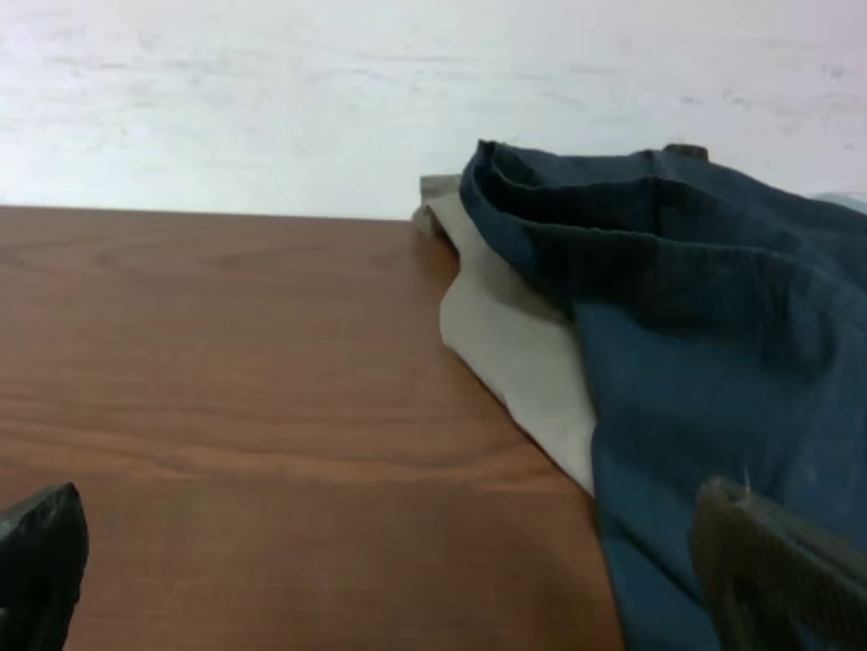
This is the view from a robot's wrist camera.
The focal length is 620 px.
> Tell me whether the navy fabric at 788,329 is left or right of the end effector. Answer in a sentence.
The side of the gripper that the navy fabric at 788,329 is on is the right.
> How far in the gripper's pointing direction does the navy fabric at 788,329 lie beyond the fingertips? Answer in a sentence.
To be level with the navy fabric at 788,329, the gripper must still advance 14.0 cm.
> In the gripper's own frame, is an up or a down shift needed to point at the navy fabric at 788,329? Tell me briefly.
Move the gripper down.
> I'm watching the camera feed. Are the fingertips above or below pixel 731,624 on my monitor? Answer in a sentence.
The fingertips appear above pixel 731,624 in the photo.
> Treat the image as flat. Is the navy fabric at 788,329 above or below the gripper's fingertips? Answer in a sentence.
In the image, the navy fabric at 788,329 is above the gripper's fingertips.
